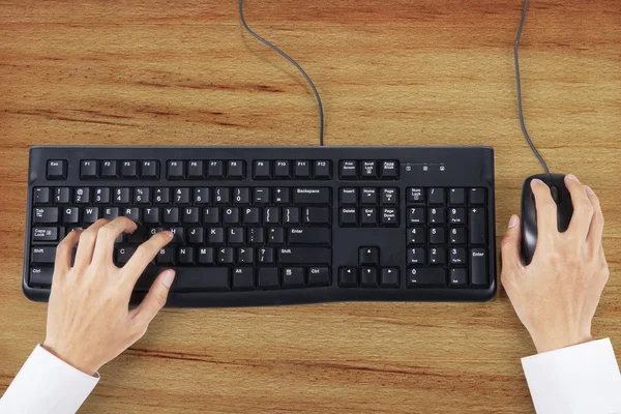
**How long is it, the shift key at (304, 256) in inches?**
2.0

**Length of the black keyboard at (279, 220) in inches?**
17.7

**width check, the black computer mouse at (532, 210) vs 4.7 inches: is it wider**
nope

